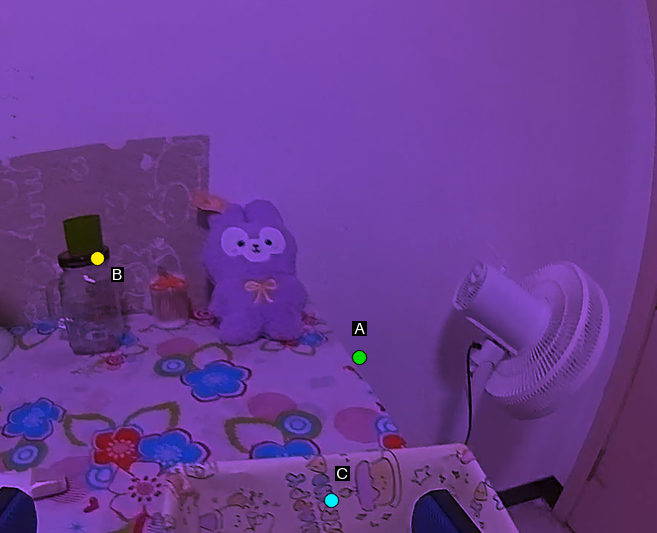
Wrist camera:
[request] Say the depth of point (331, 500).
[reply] Around 26.3 centimetres
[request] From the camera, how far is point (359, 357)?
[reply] Around 86.5 centimetres
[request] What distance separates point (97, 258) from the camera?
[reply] Around 53.7 centimetres
